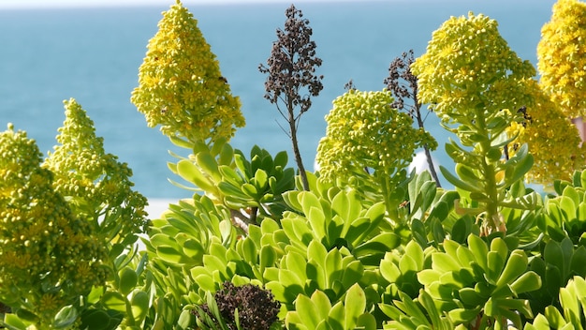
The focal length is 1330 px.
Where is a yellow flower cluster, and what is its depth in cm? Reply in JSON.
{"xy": [94, 177], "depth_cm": 147.7}
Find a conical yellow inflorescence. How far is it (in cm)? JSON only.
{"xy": [471, 69], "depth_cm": 147.5}
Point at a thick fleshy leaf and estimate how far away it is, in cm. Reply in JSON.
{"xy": [194, 175], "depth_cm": 172.7}
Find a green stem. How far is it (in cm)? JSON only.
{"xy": [488, 173], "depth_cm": 150.2}
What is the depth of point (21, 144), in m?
1.258
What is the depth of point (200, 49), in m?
1.697
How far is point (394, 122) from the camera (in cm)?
149.2
